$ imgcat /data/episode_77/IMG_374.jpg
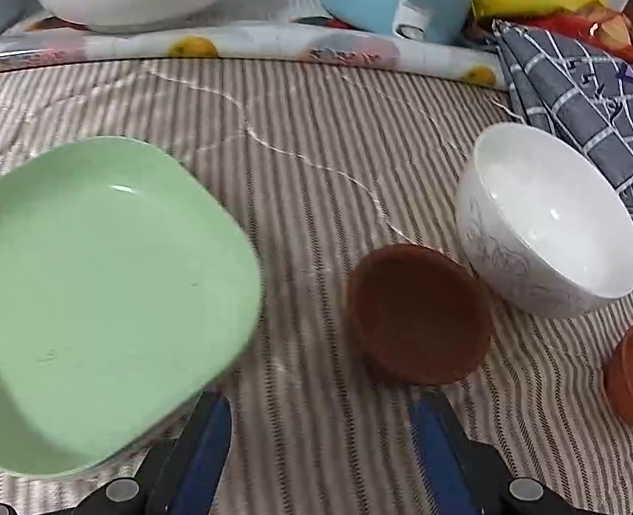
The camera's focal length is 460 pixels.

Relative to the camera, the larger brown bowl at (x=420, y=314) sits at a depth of twenty-two centimetres.
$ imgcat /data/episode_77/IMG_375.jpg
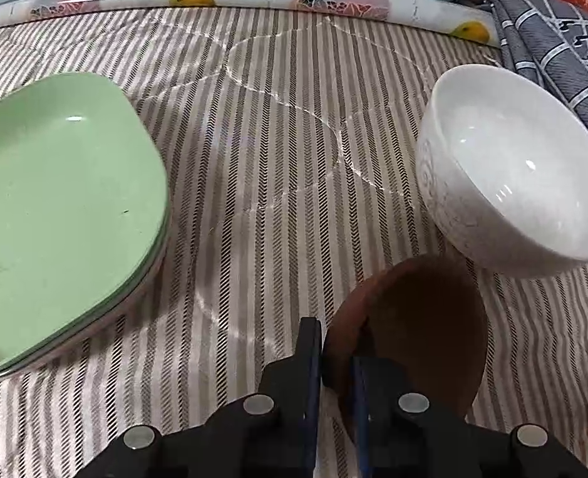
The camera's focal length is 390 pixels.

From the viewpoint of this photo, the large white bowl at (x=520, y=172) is twenty centimetres away.
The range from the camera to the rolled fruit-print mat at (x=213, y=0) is twenty-six centimetres.
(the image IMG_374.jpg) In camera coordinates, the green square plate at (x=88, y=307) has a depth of nineteen centimetres.
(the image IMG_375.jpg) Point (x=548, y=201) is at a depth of nineteen centimetres.
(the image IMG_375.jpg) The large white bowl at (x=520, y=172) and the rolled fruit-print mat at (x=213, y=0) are twenty-six centimetres apart.
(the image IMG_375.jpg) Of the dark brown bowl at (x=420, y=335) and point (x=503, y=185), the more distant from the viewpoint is point (x=503, y=185).
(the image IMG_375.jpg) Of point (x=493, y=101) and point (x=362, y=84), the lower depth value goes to point (x=493, y=101).
